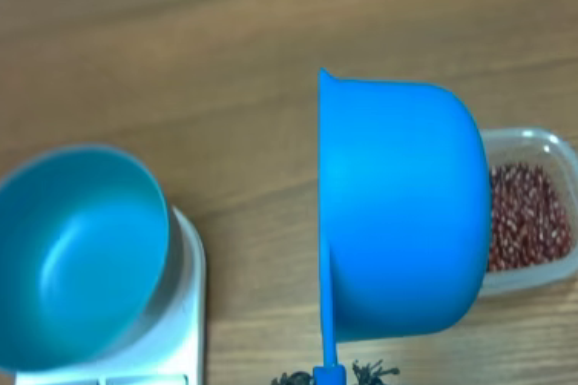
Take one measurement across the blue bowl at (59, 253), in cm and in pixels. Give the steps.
Physical span ≈ 16.7 cm
Opposite edges: (4, 368), (114, 149)
Span in pixels = √((114 - 4)² + (368 - 149)²) = 245 px
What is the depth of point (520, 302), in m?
0.392
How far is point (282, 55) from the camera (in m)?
0.521
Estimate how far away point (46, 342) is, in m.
0.373
